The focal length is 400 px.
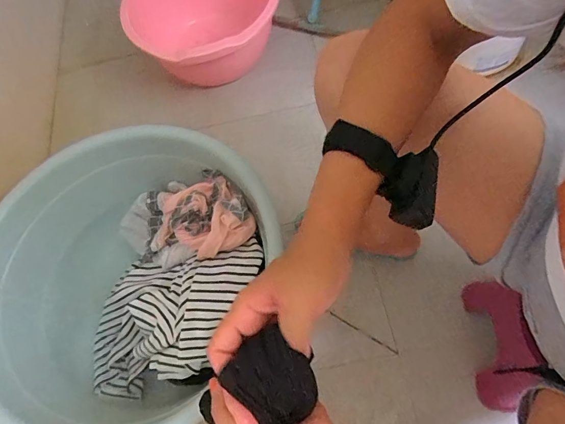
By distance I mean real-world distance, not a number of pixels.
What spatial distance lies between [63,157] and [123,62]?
562mm

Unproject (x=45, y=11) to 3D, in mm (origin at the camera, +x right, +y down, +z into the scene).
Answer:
(-764, -644, 1277)

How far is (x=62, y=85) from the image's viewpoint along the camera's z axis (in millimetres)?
1122

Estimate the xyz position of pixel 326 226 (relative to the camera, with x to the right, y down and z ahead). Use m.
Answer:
(0.035, 0.011, 0.311)

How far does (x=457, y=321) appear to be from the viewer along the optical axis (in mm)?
747

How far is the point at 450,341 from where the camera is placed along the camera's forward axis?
0.737m

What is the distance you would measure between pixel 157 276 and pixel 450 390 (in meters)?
0.563

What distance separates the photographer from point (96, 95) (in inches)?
46.85

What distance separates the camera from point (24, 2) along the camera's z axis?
1195 mm

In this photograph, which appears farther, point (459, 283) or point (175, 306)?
point (459, 283)

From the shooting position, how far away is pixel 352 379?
722 mm

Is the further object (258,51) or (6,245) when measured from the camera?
(258,51)

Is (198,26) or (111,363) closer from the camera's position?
(111,363)

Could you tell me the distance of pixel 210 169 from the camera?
750 millimetres

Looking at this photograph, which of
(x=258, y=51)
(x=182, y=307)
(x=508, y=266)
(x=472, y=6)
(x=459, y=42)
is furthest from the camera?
(x=258, y=51)

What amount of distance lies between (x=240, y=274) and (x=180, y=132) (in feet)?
0.920

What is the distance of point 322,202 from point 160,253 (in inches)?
20.08

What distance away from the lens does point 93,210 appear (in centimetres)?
82.2

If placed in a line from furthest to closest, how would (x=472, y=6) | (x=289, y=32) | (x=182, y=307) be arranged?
(x=289, y=32)
(x=182, y=307)
(x=472, y=6)

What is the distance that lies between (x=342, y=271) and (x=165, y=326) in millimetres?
455

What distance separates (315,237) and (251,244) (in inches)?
15.22

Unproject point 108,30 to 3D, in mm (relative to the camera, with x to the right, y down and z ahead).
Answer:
(-499, -522, 1140)

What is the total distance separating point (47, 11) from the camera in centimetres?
128.3
